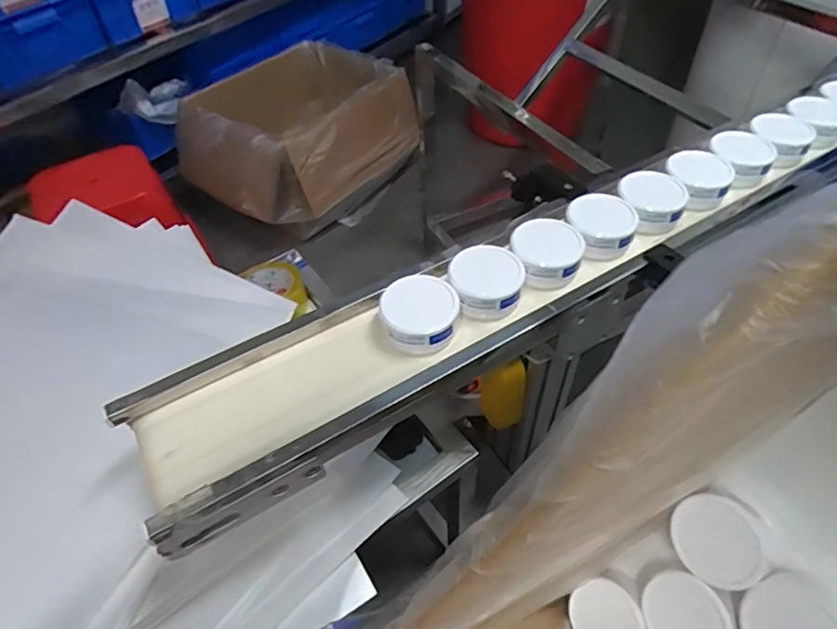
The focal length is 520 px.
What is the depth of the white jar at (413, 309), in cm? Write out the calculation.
Opposite edges: (377, 315), (459, 314)
Physical size: about 8.1 cm
Size in the image = sqrt((459 - 377)^2 + (315 - 314)^2) = 82 px
Distance from the camera = focal length * physical size / size in the image = 520 * 8.1 / 82 = 51.4 cm
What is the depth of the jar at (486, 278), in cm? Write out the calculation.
Opposite edges: (447, 274), (526, 274)
Physical size: about 8.0 cm
Size in the image = 526 - 447 = 79 px
Distance from the camera = focal length * physical size / size in the image = 520 * 8.0 / 79 = 52.7 cm
